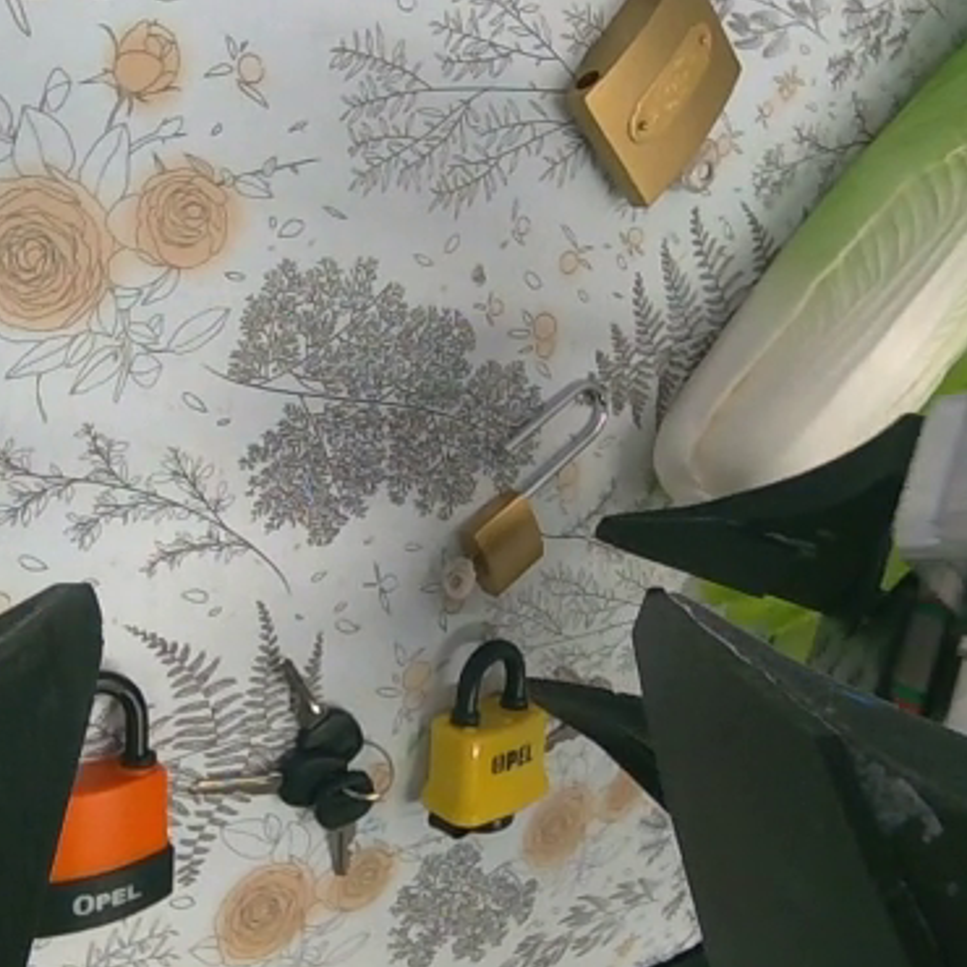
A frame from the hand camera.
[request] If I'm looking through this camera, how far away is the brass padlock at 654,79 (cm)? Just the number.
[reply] 33.5
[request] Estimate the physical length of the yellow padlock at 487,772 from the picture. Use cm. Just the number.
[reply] 6.9
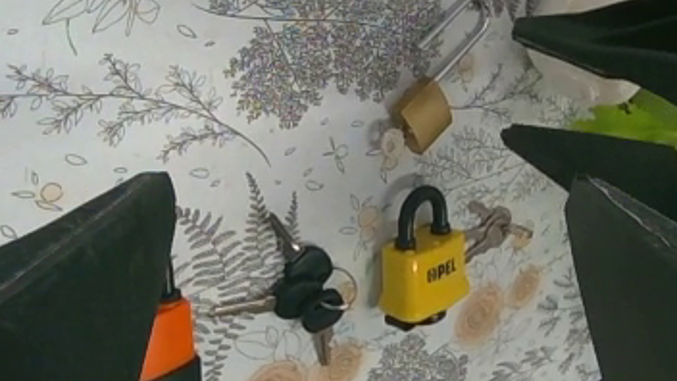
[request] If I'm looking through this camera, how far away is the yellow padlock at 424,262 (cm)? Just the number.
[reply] 37.1
